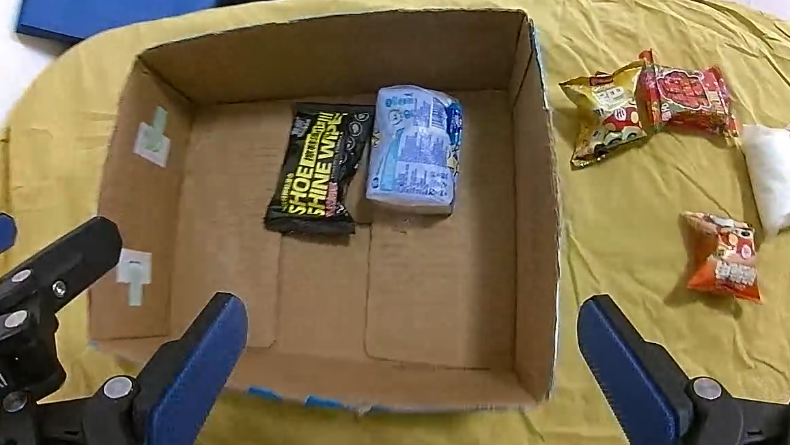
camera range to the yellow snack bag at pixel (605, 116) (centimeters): 31.2
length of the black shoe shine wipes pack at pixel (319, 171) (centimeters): 12.0
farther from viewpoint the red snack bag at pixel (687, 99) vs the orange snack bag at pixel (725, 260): red snack bag
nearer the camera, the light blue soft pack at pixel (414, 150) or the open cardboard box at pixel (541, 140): open cardboard box
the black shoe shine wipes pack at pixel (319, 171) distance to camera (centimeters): 34.5
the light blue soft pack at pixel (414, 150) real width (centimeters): 7.1
